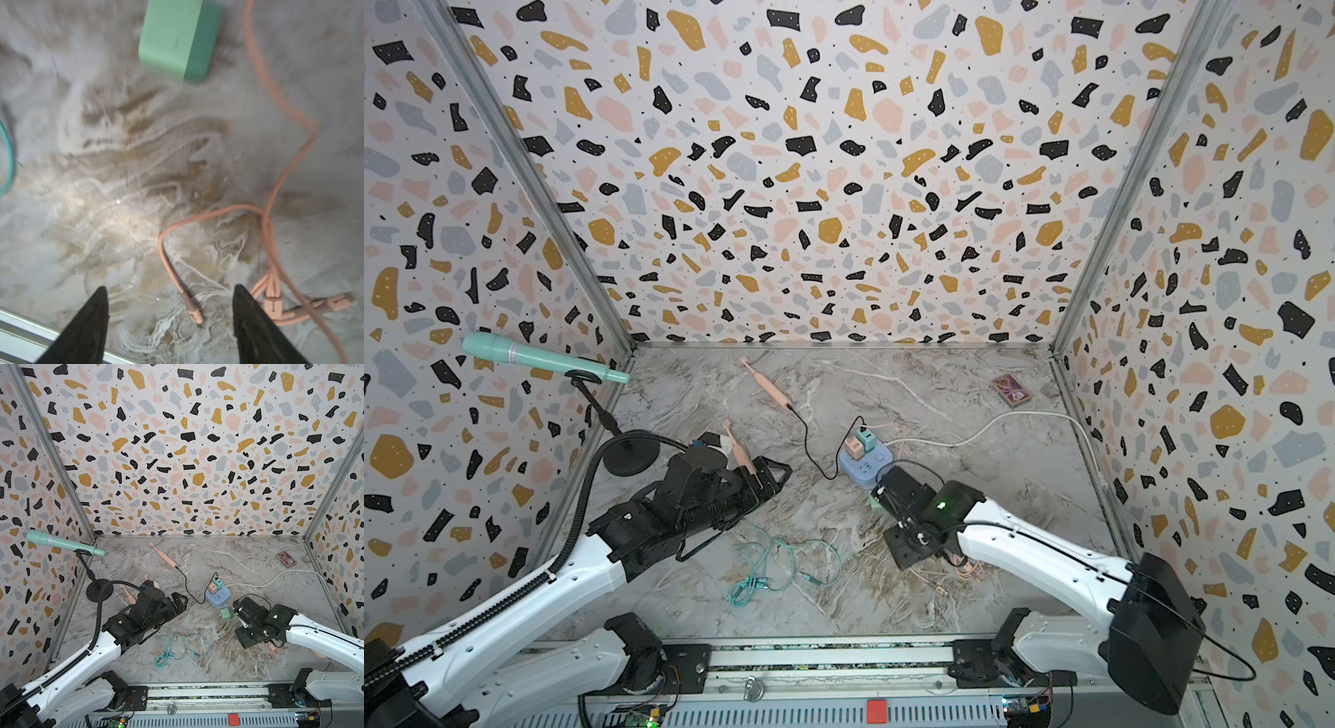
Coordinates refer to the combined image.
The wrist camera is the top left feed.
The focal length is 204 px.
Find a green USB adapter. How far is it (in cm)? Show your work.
Position in the image: (175, 38)
Opposite edges: (142, 28), (215, 45)
Size in the image = √((215 − 142)² + (45 − 28)²) = 75 px
Actual size ≈ 4.5 cm
Distance = focal length × actual size / size in the image = 204 × 4.5 / 75 = 12.2 cm
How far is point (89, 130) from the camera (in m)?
0.156
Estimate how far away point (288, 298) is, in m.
0.189
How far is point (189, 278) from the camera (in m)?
0.181
